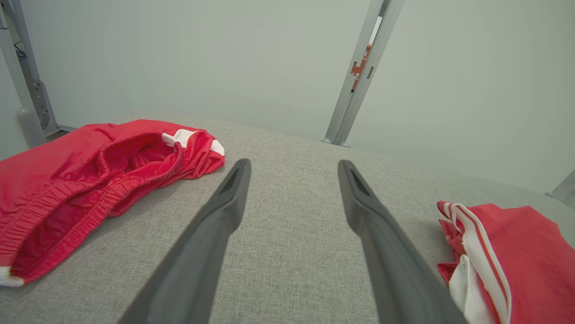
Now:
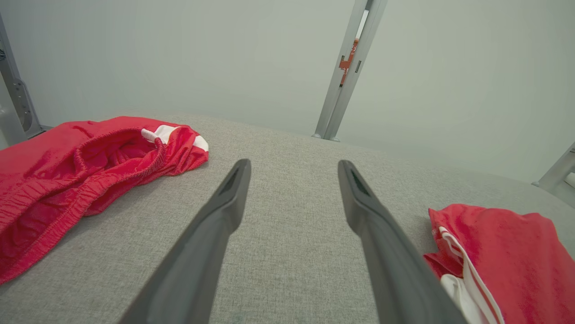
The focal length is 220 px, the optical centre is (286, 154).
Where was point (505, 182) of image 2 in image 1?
[519, 192]
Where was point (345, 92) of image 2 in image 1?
[356, 98]
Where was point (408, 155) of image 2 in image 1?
[419, 162]
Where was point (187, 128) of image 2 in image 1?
[204, 132]
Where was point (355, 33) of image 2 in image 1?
[367, 39]
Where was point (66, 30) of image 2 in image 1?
[84, 32]
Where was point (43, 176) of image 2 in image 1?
[68, 178]
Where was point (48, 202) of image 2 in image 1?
[73, 203]
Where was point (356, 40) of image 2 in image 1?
[368, 46]
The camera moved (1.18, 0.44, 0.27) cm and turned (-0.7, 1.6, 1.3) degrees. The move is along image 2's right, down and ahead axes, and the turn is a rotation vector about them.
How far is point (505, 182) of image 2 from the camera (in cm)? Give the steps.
Same point in image 1: (519, 192)
Lens distortion: too large to triangulate
Depth ≈ 48.1 cm
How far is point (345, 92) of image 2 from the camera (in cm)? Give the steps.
Same point in image 1: (356, 98)
Lens distortion: small
Without the rotation = (356, 98) rotated by (0.7, -1.6, -1.3) degrees = (348, 94)
Shift in x = 348 - 345 = 3 px, too small to triangulate
Depth ≈ 68.9 cm
